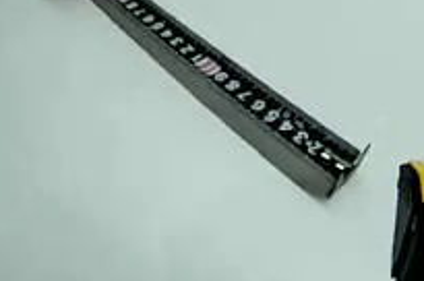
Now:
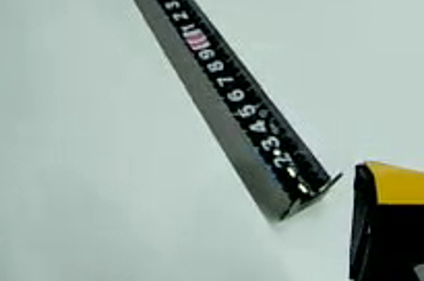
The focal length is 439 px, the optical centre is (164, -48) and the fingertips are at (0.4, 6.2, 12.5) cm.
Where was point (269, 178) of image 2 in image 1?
[310, 166]
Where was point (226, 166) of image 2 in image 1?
[266, 167]
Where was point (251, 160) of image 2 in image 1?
[288, 155]
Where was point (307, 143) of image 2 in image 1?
[331, 128]
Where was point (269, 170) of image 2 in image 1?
[307, 159]
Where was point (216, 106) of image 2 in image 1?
[244, 120]
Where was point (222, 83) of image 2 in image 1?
[243, 98]
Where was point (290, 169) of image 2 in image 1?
[324, 153]
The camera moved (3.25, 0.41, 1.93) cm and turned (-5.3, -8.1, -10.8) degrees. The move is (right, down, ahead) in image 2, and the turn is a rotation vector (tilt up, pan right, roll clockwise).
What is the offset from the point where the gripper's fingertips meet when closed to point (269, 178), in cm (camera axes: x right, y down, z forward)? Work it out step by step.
Match in image 1: (310, 166)
Lens distortion: large, but it has little effect on this depth
With the camera's turn undone = (310, 166) rotated by (5.3, 8.1, 10.8) degrees = (334, 157)
Shift in x = 334 - 269 = 65 px
Pixels from centre = 334 - 164 = 170 px
Depth = (focal length × move right - pixels from centre × move ahead) / shift = (439 × 3.25 - 170 × 1.93) / 65 = (1426.75 - 328.1) / 65 = 1098.65 / 65 = 16.9 cm
Right of the camera ≈ 4.6 cm
Down from the camera ≈ 9.8 cm
Offset = (right, down, depth) - fingertips = (4.6, 9.8, 16.9) - (0.4, 6.2, 12.5) = (4.2, 3.6, 4.4) cm
Between the fingers? no
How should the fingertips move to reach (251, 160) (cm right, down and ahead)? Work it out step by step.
Match in image 1: (288, 155)
Lens distortion: large, but it has little effect on this depth
With the camera's turn undone = (288, 155) rotated by (5.3, 8.1, 10.8) degrees = (314, 141)
Shift in x = 314 - 251 = 63 px
Pixels from centre = 314 - 164 = 150 px
Depth = (focal length × move right - pixels from centre × move ahead) / shift = (439 × 3.25 - 150 × 1.93) / 63 = (1426.75 - 289.5) / 63 = 1137.25 / 63 = 18.1 cm
Right of the camera ≈ 3.9 cm
Down from the camera ≈ 9.4 cm
Offset = (right, down, depth) - fingertips = (3.9, 9.4, 18.1) - (0.4, 6.2, 12.5) = (3.5, 3.2, 5.6) cm
Between the fingers? no
